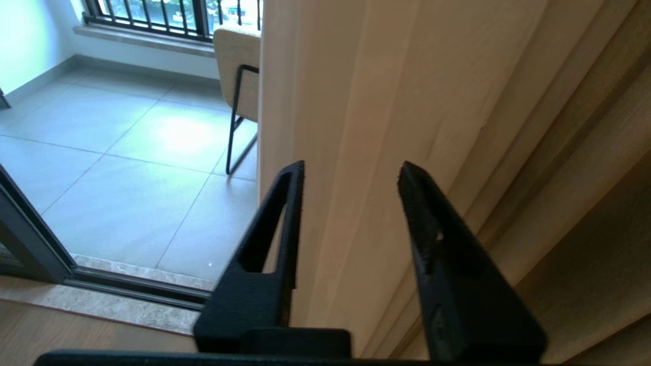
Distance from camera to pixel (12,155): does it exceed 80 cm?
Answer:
Yes
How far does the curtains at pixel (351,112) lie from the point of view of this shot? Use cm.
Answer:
30.2 cm
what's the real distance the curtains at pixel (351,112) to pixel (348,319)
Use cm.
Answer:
38.2 cm
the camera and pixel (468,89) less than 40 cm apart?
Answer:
Yes
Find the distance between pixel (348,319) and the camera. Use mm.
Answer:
549 mm
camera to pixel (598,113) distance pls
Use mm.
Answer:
288 mm
